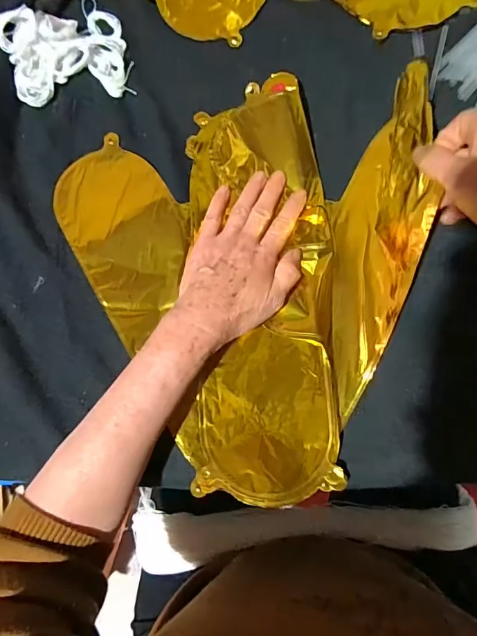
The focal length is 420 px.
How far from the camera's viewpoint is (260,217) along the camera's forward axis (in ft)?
1.352

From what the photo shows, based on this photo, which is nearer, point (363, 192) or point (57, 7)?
point (363, 192)

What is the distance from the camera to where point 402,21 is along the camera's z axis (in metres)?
0.455

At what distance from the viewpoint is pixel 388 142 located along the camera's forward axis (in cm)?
39.6

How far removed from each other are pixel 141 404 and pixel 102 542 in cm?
10.5

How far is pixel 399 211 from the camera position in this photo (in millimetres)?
372

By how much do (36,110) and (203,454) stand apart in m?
0.394

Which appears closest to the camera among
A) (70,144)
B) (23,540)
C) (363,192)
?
(23,540)

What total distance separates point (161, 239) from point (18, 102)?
0.216m

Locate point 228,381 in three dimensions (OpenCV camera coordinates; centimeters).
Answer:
(-0.9, 6.0, 38.9)

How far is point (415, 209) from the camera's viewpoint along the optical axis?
0.359 m

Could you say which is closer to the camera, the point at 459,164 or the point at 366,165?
the point at 459,164

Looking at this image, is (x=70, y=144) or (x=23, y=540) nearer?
(x=23, y=540)

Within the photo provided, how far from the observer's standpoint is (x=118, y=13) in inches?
18.72

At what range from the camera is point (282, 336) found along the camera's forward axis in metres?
0.400

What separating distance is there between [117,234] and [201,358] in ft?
0.524

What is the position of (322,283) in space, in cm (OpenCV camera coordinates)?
(8.2, -3.3, 41.0)

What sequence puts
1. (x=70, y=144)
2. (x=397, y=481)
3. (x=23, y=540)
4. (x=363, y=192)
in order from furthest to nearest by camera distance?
(x=70, y=144) → (x=363, y=192) → (x=397, y=481) → (x=23, y=540)

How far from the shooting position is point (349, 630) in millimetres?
238

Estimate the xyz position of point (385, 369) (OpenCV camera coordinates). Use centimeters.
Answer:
(13.7, 4.8, 38.6)

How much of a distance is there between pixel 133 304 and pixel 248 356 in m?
0.121

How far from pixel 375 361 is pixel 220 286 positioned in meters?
0.155

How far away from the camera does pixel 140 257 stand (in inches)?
16.21
